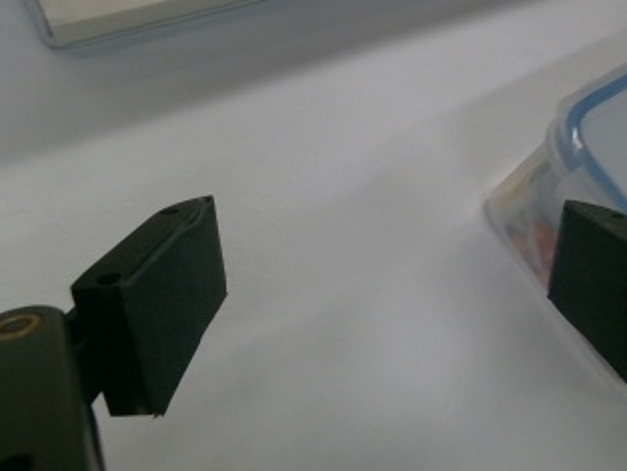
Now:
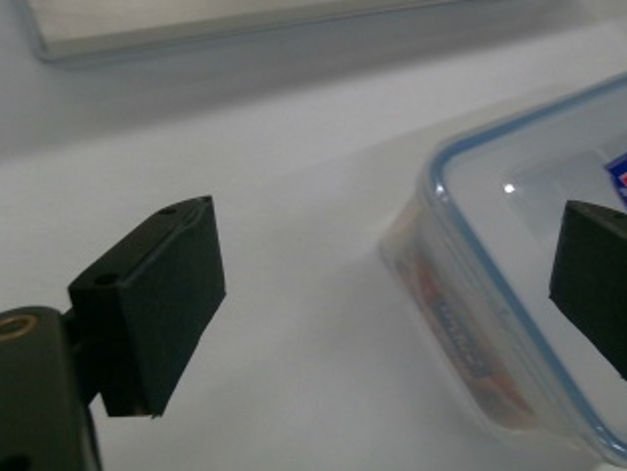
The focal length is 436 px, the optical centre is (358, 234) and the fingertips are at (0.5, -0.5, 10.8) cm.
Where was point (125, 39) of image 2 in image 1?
[136, 16]
